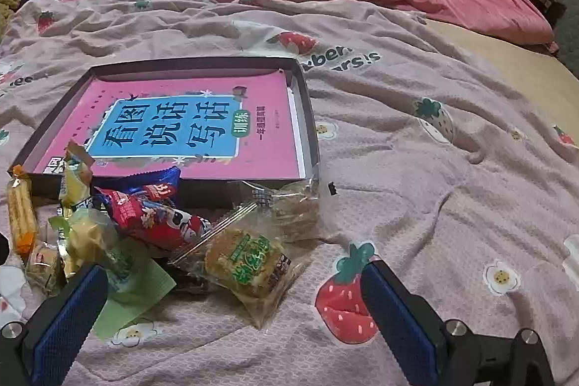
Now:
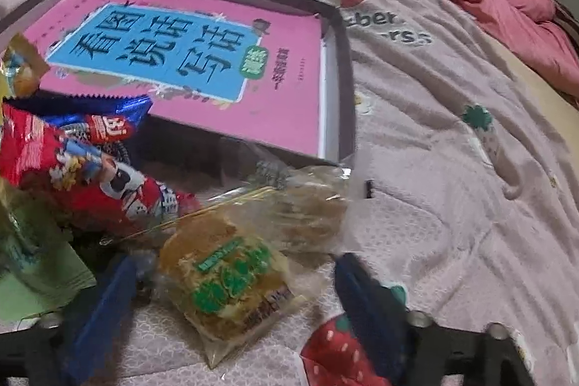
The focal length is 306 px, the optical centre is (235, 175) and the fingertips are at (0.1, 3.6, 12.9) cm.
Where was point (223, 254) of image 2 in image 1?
[242, 247]
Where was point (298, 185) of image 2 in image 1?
[280, 198]
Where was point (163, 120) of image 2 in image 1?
[188, 180]
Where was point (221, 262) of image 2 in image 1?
[242, 252]
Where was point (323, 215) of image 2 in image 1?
[302, 212]
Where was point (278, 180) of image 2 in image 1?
[267, 198]
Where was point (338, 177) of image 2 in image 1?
[305, 185]
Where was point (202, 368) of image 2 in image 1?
[250, 328]
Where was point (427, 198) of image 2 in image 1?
[387, 184]
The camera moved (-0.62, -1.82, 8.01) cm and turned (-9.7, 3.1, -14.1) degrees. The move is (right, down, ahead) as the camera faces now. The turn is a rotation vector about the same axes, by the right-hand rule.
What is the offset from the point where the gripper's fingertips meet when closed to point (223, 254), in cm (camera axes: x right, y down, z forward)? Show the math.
Same point in image 1: (242, 247)
Lens distortion: small
Without the rotation = (242, 247) rotated by (9.7, -3.1, 14.1) degrees = (215, 192)
Shift in y = 192 - 254 = -62 px
Pixels from centre = 192 - 175 = 17 px
Depth = (focal length · move down - pixels from centre · move ahead) / shift = (306 · (-1.82) - 17 · 8.01) / (-62) = (-556.92 - 136.17) / (-62) = -693.09 / (-62) = 11.2 cm
Right of the camera = (x - centre x) · depth / focal length = (223 - 235) · 11.2 / 306 = -0.4 cm
Down from the camera = (y - centre y) · depth / focal length = (254 - 175) · 11.2 / 306 = 2.9 cm
From the fingertips = (right, down, depth) - fingertips = (-0.4, 2.9, 11.2) - (0.1, 3.6, 12.9) = (-0.5, -0.7, -1.7) cm
Between the fingers? maybe
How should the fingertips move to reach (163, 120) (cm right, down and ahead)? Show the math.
Same point in image 1: (188, 180)
Lens distortion: too large to triangulate
Depth ≈ 14.8 cm
Right of the camera ≈ -3.6 cm
Down from the camera ≈ -2.8 cm
From the fingertips = (right, down, depth) - fingertips = (-3.6, -2.8, 14.8) - (0.1, 3.6, 12.9) = (-3.7, -6.4, 1.9) cm
Between the fingers? no
